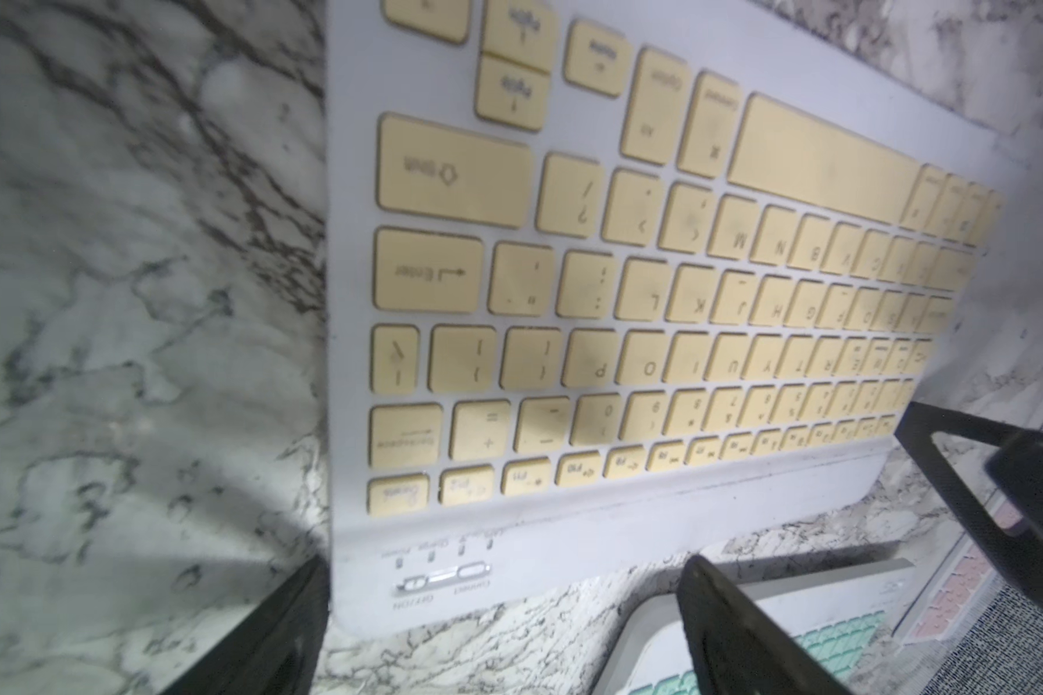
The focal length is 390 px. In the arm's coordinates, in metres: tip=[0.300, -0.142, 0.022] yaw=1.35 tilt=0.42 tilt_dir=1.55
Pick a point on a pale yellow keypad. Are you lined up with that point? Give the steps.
Pale yellow keypad: pixel (715, 103)
Spot straight below the gripper: (476, 532)
Gap right in the image ≈ 0.060 m
Gap up in the image ≈ 0.099 m
Image right, in the arm's axes = (cos(yaw), sin(yaw)) = (cos(1.35), sin(1.35)) = (0.219, 0.976)
Image up, in the arm's axes = (-sin(yaw), cos(yaw)) = (-0.976, 0.219)
Move = gap right × image right + gap up × image up = 0.060 × (0.219, 0.976) + 0.099 × (-0.976, 0.219) = (-0.083, 0.080) m
Target = tip + move = (0.300, -0.142) + (-0.083, 0.080) = (0.217, -0.062) m
Length of the move = √((-0.083)² + 0.080²) = 0.115 m
Lined up (within 0.02 m)? 0.115 ≥ 0.02, so no
